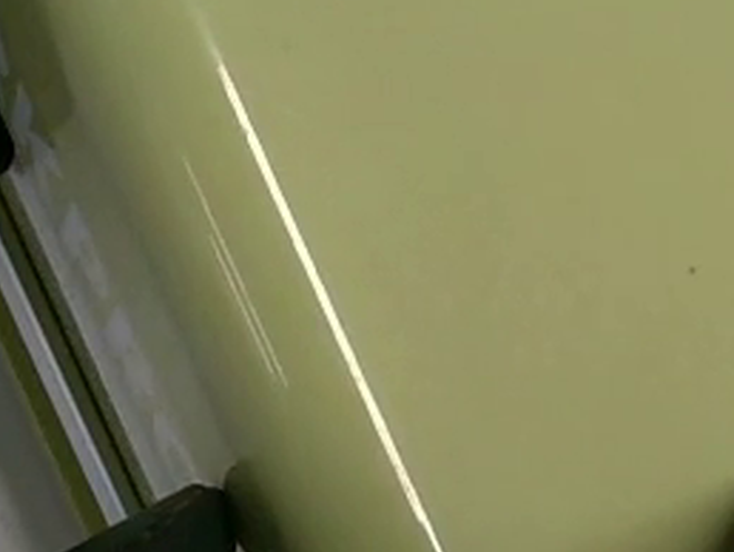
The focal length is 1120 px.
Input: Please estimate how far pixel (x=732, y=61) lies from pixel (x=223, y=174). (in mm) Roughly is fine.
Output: about 75mm
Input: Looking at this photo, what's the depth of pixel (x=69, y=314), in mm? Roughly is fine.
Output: about 192mm
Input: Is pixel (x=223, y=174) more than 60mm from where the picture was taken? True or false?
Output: true
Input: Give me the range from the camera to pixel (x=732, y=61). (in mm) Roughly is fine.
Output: about 158mm
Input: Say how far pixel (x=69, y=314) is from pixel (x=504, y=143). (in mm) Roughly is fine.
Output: about 85mm
